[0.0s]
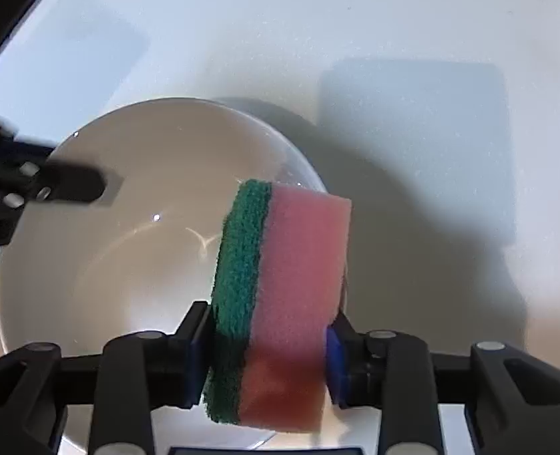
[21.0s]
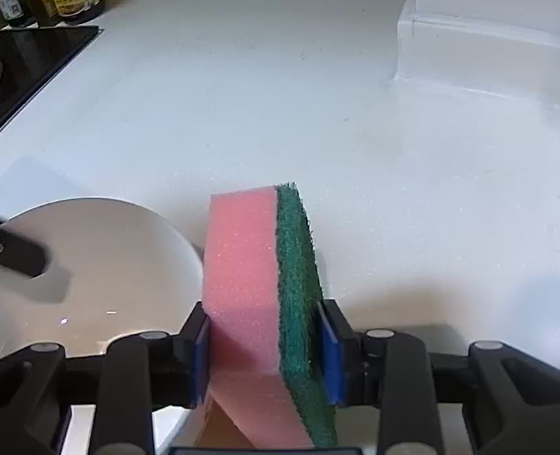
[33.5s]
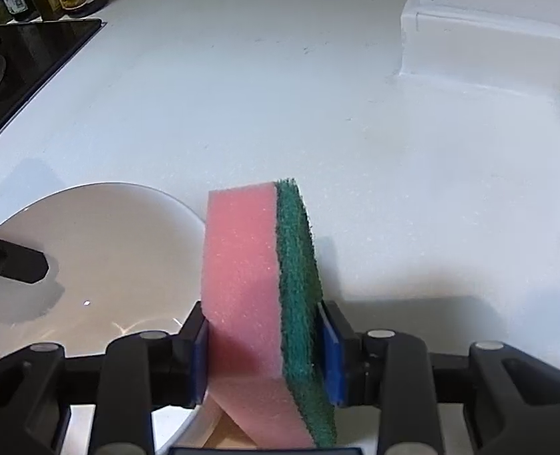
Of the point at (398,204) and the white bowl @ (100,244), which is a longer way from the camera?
the point at (398,204)

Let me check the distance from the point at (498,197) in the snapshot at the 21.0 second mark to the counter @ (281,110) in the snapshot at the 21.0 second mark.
7in

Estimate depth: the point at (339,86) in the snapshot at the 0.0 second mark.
10in

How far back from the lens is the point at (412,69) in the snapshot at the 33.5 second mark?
13in

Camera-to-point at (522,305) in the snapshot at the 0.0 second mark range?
9in

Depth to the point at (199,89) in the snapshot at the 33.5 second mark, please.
15in

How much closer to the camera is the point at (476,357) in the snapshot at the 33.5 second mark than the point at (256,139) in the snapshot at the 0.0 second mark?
4in

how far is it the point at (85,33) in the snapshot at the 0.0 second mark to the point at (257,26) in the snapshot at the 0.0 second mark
5in

